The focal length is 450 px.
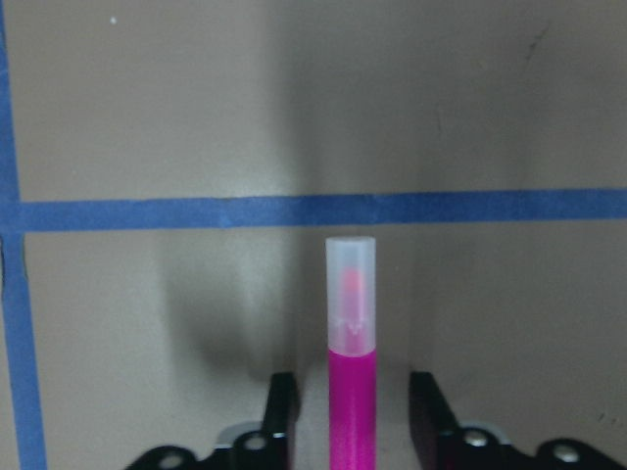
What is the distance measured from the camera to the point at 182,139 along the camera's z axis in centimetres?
14.6

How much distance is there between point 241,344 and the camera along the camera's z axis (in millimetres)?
154

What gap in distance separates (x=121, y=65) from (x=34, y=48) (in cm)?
2.8

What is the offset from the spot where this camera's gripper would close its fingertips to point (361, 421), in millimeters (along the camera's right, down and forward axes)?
(2, 3, -13)

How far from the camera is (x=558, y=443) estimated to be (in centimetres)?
10.6

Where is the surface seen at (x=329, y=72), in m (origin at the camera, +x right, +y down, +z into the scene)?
(0.004, -0.052, 0.144)

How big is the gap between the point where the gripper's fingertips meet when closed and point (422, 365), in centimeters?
2.8

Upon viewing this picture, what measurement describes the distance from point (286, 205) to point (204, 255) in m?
0.032

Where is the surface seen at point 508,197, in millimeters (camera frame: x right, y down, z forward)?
(63, -13, 148)

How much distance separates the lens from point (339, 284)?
5.71 inches

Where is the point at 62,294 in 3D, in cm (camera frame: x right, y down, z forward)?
(-8.5, 1.9, 15.2)

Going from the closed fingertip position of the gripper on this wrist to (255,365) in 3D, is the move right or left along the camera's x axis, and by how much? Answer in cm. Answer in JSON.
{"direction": "left", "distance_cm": 3.3}

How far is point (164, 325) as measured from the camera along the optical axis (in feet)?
0.504

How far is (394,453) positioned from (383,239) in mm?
76

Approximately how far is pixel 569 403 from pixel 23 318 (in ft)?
0.621

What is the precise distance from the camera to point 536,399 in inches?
6.16

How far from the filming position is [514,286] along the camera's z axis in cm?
15.2

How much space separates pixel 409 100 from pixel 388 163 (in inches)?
0.81

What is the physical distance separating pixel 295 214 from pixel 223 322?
1.73 inches

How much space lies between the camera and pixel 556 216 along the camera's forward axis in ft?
0.489

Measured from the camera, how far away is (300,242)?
0.150m
